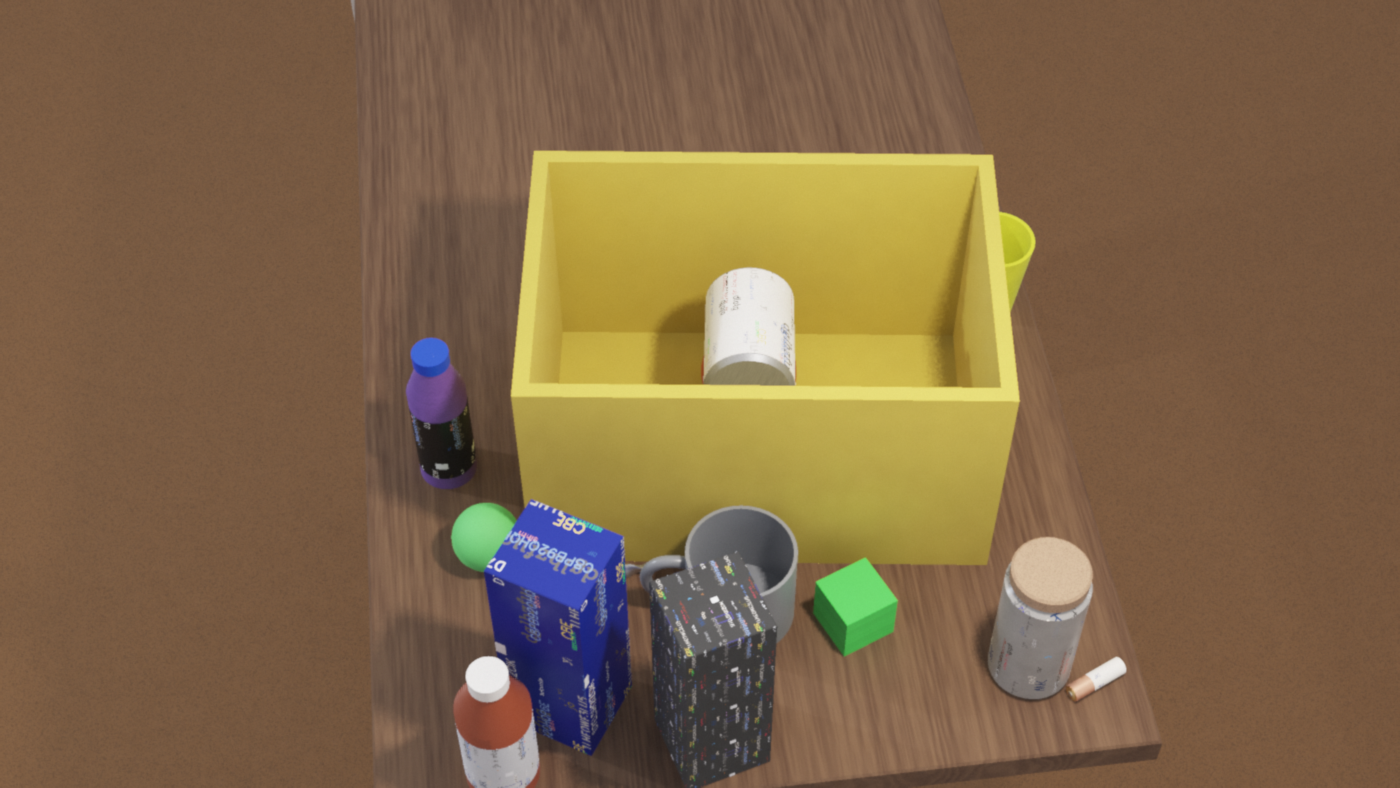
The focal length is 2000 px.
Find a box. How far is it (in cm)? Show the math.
Position in the image: (563, 621)
Opposite edges: (493, 631), (627, 623)
Size in the image = √((627 - 493)² + (631 - 623)²) = 134 px
Physical size ≈ 10.1 cm
Depth = focal length × physical size / size in the image = 2000 × 10.1 / 134 = 150.7 cm
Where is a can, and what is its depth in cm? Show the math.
Position in the image: (749, 330)
Opposite edges: (705, 327), (793, 327)
Size in the image = 793 - 705 = 88 px
Physical size ≈ 7.2 cm
Depth = focal length × physical size / size in the image = 2000 × 7.2 / 88 = 163.6 cm
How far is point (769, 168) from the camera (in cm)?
165.2
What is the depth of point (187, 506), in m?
2.82
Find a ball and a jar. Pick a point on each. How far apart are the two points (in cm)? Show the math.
Ball: pixel (481, 534), depth ≈ 161.9 cm
Jar: pixel (1040, 617), depth ≈ 148.8 cm
Difference in the image plane ≈ 43.4 cm
Depth difference = 161.9 - 148.8 = 13.1 cm
Straight-line distance = √(difference in the image plane² + depth difference²) = √(43.4² + 13.1²) = 45.3 cm
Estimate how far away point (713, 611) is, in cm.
140.2
